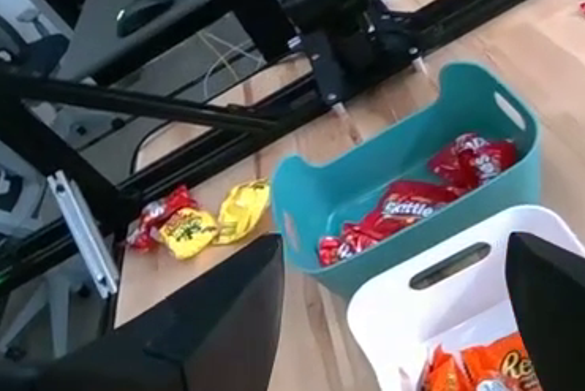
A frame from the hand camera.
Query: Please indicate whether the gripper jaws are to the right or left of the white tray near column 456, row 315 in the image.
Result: left
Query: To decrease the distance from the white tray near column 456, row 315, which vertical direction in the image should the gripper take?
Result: down
